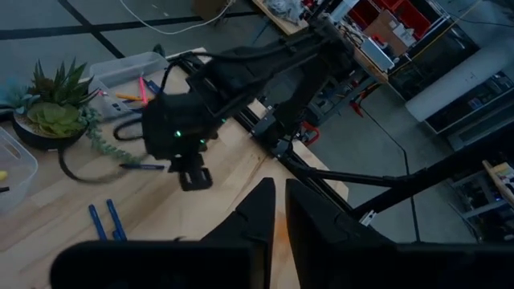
(1) Left or right: which direction should I push the potted plant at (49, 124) to close its gap with the photo's centre line?
A. right
B. left
Solution: A
(2) Does the potted plant lie within pixel columns width / 2 to width?
A. no
B. yes
Solution: A
